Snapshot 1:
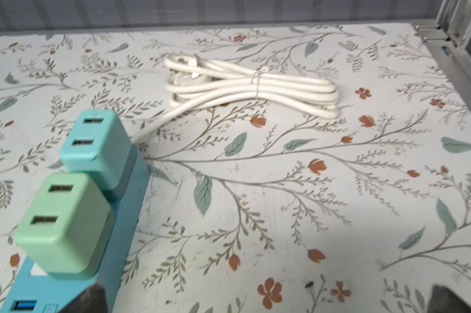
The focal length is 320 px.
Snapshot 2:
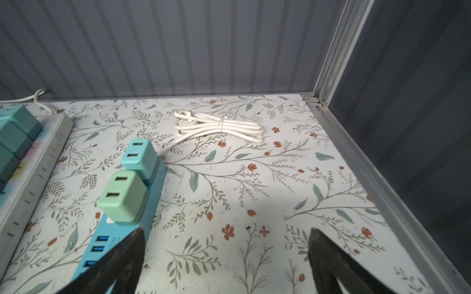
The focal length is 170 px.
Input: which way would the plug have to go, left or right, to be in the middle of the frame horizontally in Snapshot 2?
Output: right
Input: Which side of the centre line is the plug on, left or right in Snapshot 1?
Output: left
